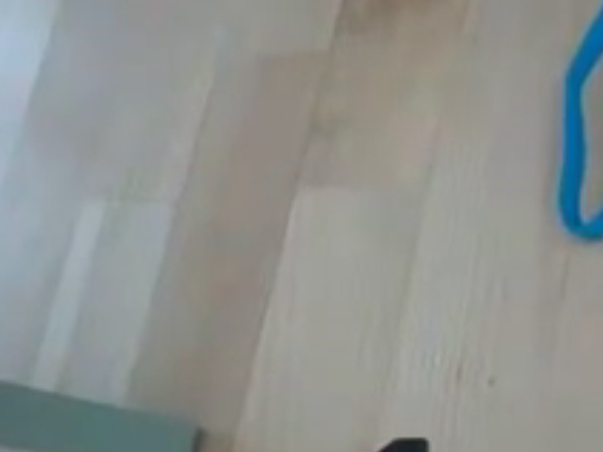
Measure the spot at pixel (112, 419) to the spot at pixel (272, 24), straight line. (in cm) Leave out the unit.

14.7

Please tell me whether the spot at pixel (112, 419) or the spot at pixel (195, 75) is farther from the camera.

spot at pixel (195, 75)

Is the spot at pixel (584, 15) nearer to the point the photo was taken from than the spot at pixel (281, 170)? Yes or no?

yes

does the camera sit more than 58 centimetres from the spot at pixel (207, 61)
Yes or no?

no

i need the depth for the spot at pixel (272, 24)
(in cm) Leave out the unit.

33.0

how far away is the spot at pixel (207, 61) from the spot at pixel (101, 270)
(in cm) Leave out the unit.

8.2

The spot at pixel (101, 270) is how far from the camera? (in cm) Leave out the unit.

33.4

